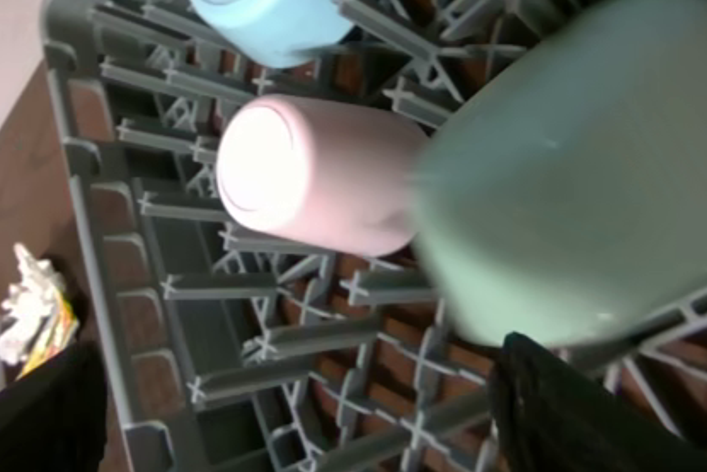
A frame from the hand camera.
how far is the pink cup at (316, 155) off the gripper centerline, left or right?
Right: 0.009 meters.
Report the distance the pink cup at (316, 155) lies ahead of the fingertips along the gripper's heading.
Roughly 0.129 meters.
